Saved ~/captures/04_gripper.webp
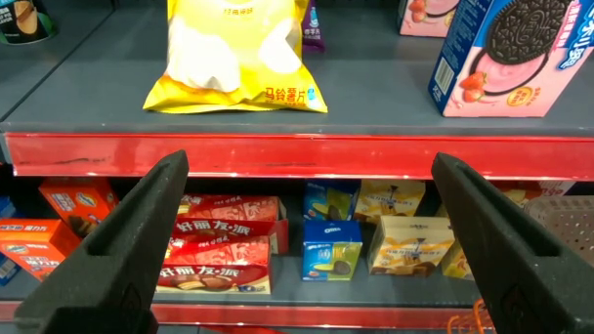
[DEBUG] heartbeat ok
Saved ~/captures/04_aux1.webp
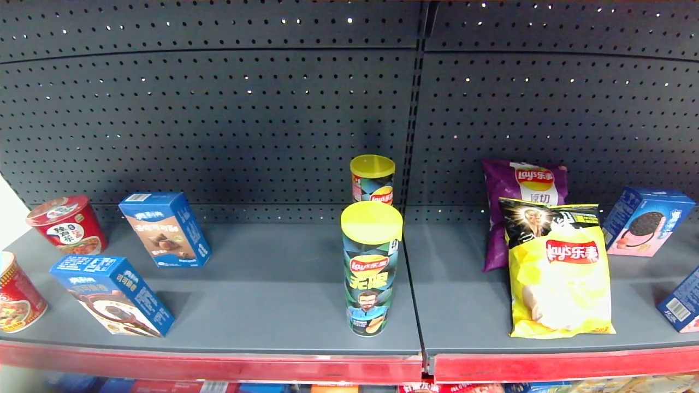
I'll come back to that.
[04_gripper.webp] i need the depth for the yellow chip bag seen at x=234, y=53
10.3 inches
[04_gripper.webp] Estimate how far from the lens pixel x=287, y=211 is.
27.9 inches
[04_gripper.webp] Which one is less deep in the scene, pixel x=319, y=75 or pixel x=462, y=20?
pixel x=462, y=20
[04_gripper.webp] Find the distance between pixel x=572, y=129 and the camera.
11.2 inches
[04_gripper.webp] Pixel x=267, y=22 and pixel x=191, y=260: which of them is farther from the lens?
pixel x=191, y=260
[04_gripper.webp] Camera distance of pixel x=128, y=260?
2.8 inches
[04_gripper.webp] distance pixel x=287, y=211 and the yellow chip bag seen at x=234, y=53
19.2 inches
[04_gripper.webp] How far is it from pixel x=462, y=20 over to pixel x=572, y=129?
5.5 inches
